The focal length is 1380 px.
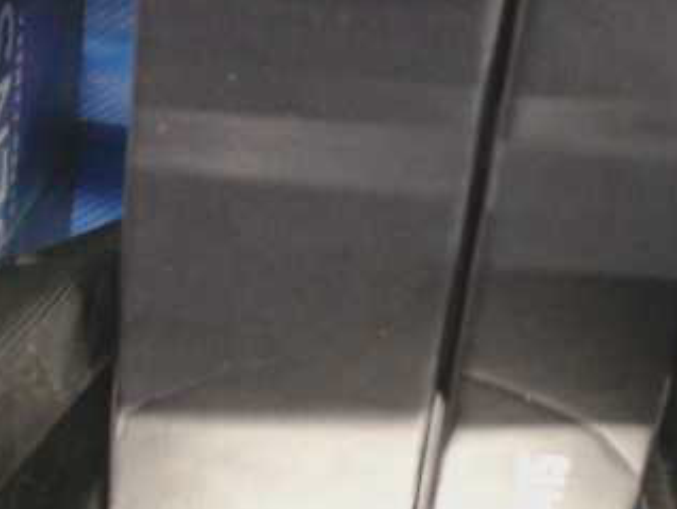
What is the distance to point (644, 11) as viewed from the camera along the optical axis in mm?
110

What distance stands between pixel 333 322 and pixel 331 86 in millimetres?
23

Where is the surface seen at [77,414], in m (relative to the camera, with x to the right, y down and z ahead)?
(-0.025, 0.015, 0.134)

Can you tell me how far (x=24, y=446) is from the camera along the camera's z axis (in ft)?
0.374

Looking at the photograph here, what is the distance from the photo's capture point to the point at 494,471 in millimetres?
133

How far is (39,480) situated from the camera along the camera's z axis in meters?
0.129

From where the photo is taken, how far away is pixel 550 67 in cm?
11.3

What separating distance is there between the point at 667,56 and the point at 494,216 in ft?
0.067

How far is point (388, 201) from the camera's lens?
0.392 feet

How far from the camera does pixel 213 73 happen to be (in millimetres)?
114

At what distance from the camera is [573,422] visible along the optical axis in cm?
13.0

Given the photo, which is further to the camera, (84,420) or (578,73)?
(84,420)

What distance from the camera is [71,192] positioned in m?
0.217

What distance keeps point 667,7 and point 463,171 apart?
0.072 feet

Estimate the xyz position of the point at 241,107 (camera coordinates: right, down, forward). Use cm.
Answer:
(-0.8, -1.2, 11.6)

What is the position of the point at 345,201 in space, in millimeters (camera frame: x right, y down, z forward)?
(1, -5, 120)

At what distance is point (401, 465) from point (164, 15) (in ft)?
0.161

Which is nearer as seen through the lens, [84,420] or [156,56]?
[156,56]
